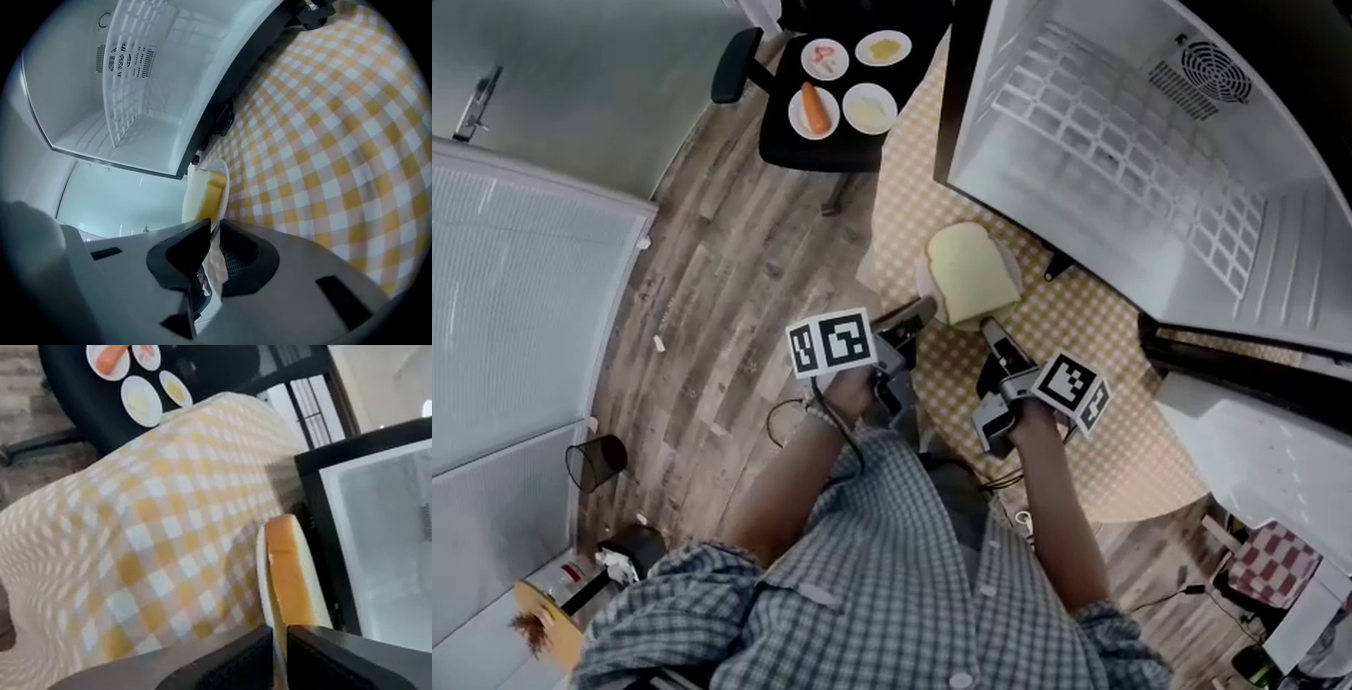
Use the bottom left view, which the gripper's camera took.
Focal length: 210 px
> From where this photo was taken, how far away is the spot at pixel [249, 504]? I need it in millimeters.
It's about 178 millimeters away.
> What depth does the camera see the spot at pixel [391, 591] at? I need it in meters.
It's roughly 0.362 meters from the lens.
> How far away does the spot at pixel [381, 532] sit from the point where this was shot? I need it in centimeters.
About 34.3 centimeters.
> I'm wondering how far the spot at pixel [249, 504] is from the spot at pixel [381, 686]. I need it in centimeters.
Somewhere around 15.2 centimeters.
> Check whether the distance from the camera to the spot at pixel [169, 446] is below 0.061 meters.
Nope.
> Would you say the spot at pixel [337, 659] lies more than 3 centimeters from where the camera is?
Yep.
